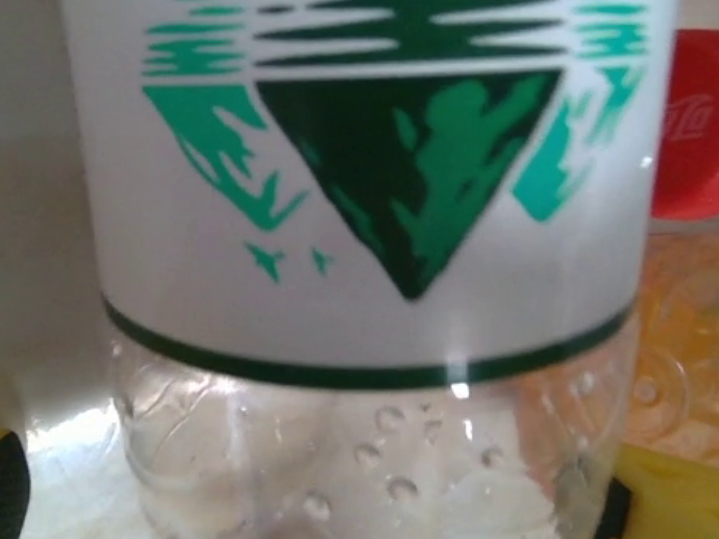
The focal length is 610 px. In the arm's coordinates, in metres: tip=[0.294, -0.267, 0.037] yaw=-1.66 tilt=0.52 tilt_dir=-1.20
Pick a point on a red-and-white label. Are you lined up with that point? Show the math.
Red-and-white label: pixel (376, 174)
Where the gripper would land: (238, 402)
Offset right in the picture ~ -0.013 m (measured in the arm's xy plane; from this camera angle, the point appears right of the landing spot)
Offset up in the picture ~ 0.050 m
Picture right, in the arm's axes = (cos(yaw), sin(yaw)) = (cos(-1.66), sin(-1.66)) = (-0.089, -0.996)
Picture up, in the arm's axes = (-sin(yaw), cos(yaw)) = (0.996, -0.089)
Move = offset right * picture right + offset up * picture up = -0.013 * (-0.089, -0.996) + 0.050 * (0.996, -0.089) = (0.051, 0.008) m
New position = tip + move = (0.294, -0.267) + (0.051, 0.008) = (0.345, -0.259) m
Length of the move = sqrt(0.051**2 + 0.008**2) = 0.052 m
Lined up (within 0.02 m)? 0.052 >= 0.02, so no
